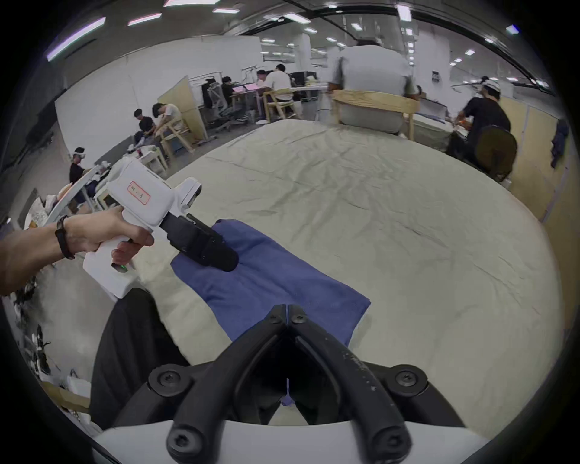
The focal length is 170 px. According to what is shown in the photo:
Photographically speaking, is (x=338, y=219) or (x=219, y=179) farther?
(x=219, y=179)

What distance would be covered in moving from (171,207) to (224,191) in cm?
29.9

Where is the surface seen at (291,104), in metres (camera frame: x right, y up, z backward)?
(0.025, 2.501, -2.749)

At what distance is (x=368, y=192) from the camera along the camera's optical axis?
0.397 metres

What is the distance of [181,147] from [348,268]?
3750mm

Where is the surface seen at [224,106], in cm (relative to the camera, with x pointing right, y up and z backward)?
(-131.2, 252.3, -267.0)

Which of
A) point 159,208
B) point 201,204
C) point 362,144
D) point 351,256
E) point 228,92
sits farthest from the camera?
point 228,92

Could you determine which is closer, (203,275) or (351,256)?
(203,275)

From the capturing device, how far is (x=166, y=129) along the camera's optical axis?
2067 millimetres

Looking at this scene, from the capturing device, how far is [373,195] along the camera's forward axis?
388 millimetres

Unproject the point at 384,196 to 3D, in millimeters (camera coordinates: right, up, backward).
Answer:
(235, 90, -383)

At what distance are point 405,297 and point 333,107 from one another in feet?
3.735

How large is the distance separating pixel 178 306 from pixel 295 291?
0.738 ft

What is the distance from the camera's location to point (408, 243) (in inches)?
11.18

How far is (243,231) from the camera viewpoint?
0.264 m

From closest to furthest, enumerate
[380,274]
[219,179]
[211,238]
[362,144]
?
[211,238] → [380,274] → [219,179] → [362,144]

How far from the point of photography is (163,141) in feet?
6.961

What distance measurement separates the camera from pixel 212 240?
8.56 inches

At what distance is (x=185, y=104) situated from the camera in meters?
2.152

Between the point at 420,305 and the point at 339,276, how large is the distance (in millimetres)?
149

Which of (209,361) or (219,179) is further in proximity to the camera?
(219,179)

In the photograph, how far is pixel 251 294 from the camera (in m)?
0.213

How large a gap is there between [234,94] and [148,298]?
3907 millimetres
